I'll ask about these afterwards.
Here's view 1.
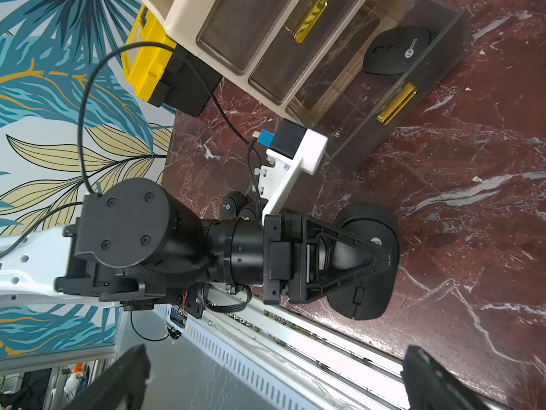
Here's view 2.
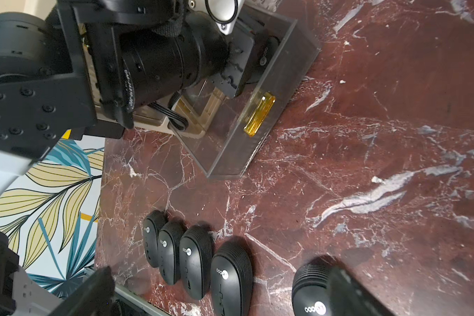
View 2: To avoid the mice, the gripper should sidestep right.
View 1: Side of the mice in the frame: right.
